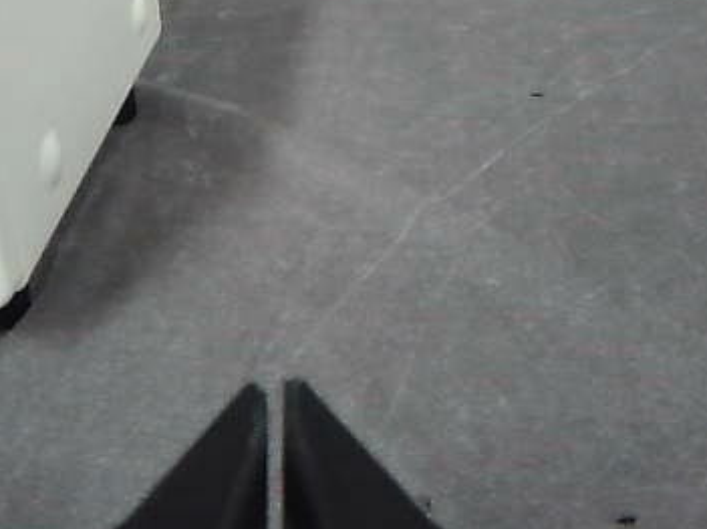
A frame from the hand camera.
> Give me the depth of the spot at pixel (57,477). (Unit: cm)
The depth is 25.9 cm.
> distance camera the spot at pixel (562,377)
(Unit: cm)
It's 29.7 cm away.
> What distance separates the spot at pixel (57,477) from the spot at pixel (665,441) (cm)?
Roughly 17.5 cm in a straight line.
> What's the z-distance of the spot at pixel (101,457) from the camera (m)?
That's 0.265 m.
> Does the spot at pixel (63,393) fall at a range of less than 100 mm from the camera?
No
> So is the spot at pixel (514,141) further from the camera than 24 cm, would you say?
Yes
